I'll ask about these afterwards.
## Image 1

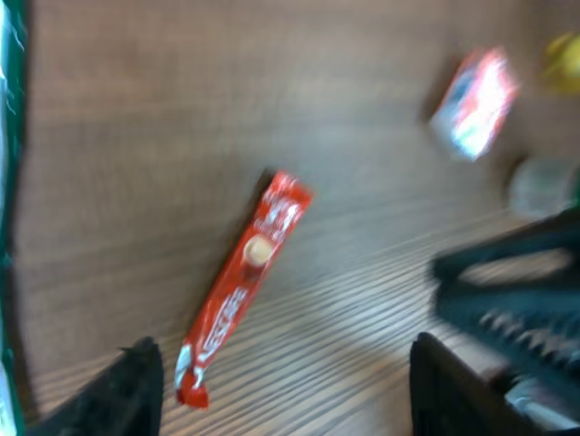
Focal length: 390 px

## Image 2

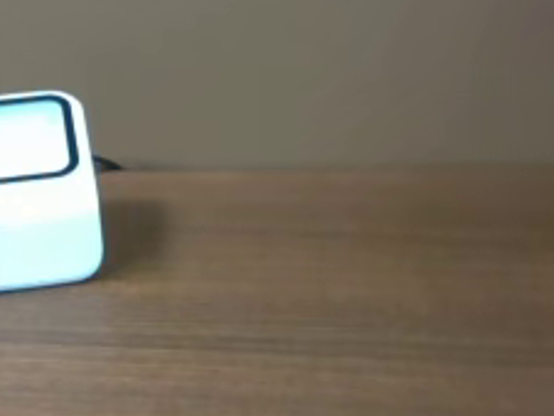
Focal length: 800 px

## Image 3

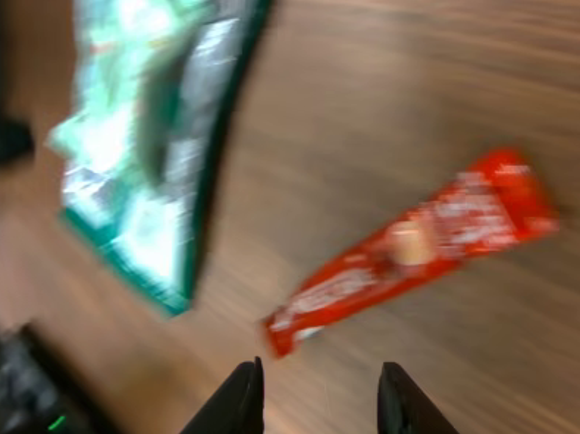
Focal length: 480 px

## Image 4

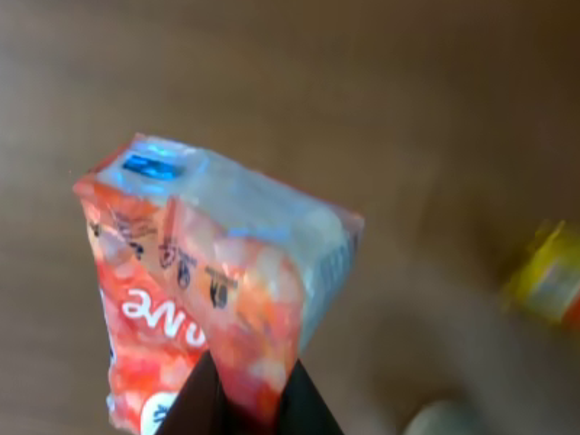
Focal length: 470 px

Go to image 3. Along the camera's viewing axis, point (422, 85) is 7.3 inches out.
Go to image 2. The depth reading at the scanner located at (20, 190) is 18.2 inches.
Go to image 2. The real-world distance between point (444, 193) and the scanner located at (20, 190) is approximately 11.7 inches.
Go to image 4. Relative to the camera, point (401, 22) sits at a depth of 12.4 inches.
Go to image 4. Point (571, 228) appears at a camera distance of 13.4 inches.
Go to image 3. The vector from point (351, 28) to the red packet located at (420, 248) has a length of 3.9 inches.
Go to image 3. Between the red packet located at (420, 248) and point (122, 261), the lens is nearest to the red packet located at (420, 248).
